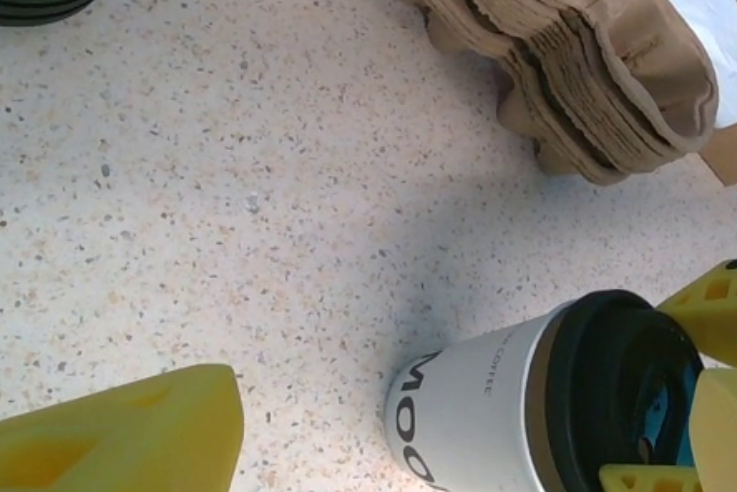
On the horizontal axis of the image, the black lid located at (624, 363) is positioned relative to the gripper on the right.
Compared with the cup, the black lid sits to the right in the photo.
